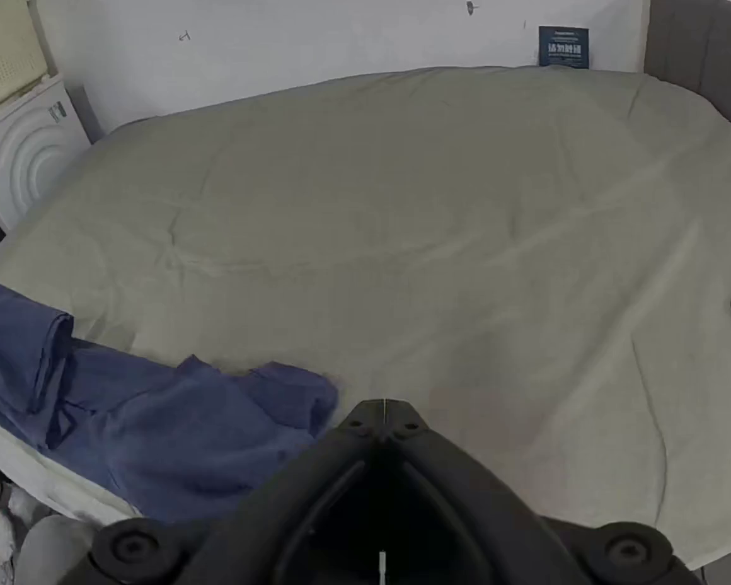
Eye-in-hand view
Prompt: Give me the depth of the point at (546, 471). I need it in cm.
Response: About 23.6cm.

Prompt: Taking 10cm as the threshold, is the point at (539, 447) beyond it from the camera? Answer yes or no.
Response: yes

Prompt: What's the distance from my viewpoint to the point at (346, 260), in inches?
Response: It's roughly 16.3in from the lens.

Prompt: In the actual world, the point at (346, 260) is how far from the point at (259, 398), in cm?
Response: Just about 18.6cm.

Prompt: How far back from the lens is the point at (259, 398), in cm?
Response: 30.9cm, roughly.

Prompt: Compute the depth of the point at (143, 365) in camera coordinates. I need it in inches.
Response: I'd say 13.3in.

